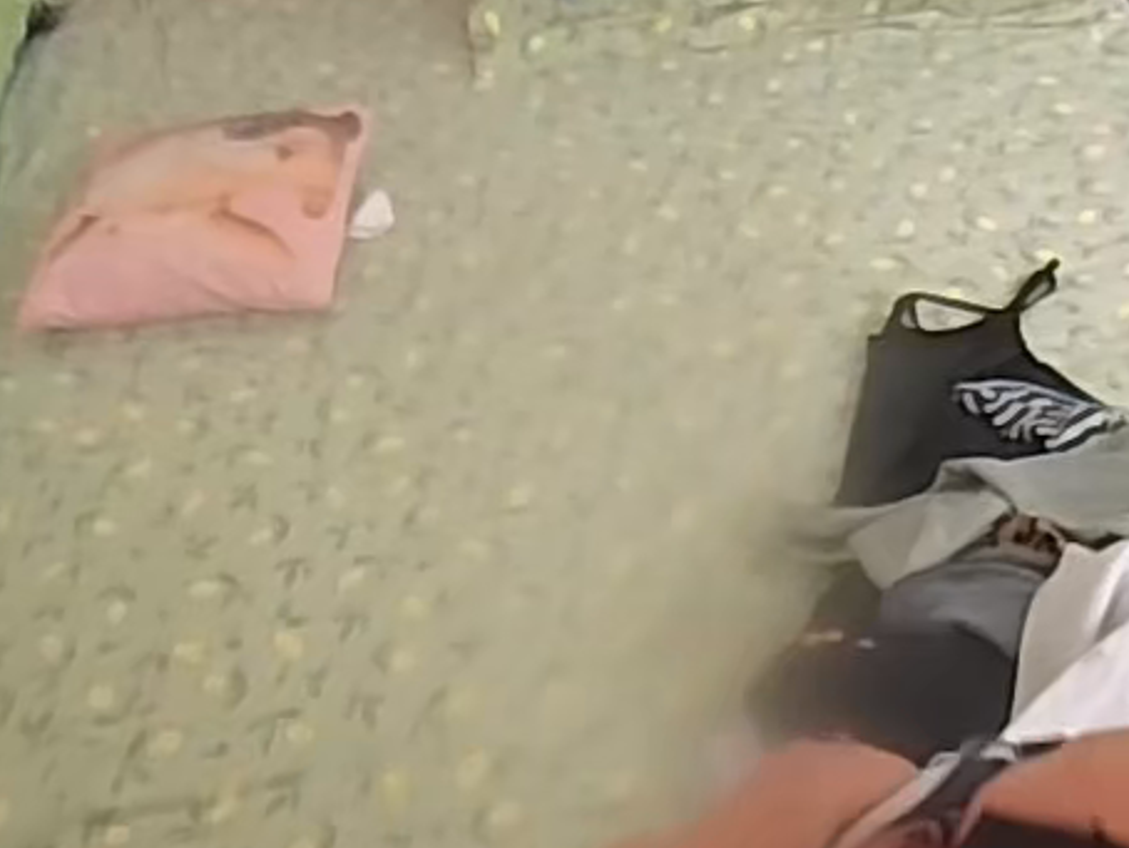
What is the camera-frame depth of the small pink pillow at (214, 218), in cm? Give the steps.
Edge pixels: (22, 325), (365, 119)
Real size across the line of sight ≈ 39.7 cm
Size in pixels = √((365 − 22)² + (325 − 119)²) = 400 px
Focal length ≈ 1470 px
Depth = focal length × real size ÷ size in pixels = 1470 × 39.7 ÷ 400 = 145.9 cm
